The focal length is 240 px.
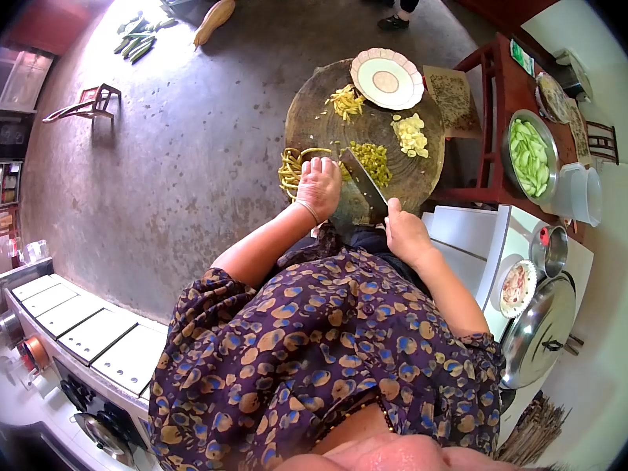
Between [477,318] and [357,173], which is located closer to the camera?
[477,318]

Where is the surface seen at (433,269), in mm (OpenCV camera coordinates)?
(196, 53, 358)

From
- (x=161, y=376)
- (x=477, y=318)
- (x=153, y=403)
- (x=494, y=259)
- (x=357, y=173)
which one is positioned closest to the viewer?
(x=153, y=403)

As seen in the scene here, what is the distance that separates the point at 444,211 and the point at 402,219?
78.7cm

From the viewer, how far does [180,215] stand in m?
1.32

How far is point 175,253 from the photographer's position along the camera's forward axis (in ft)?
4.45

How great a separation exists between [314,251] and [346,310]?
22.5cm

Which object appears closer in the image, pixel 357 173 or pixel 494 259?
pixel 357 173

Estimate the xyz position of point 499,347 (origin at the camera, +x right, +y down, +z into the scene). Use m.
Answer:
(0.291, 0.168, 0.263)

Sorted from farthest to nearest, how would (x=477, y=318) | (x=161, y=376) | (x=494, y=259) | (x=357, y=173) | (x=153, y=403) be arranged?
(x=494, y=259) > (x=357, y=173) > (x=477, y=318) > (x=161, y=376) > (x=153, y=403)

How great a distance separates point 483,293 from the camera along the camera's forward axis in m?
0.59

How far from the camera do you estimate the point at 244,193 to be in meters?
1.29

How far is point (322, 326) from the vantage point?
21.2 cm

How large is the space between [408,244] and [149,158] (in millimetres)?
1606

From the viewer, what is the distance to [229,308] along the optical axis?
28.0cm

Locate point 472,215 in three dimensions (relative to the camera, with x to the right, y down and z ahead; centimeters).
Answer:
(66.2, -9.4, 85.1)

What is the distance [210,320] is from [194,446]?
154 mm

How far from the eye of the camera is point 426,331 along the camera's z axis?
20.6 centimetres

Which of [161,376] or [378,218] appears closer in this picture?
[161,376]

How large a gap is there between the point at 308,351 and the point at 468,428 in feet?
0.58

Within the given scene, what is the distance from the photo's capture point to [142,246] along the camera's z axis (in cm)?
136.1

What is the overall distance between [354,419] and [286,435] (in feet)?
0.20

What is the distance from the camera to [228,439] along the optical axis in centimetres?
12.9
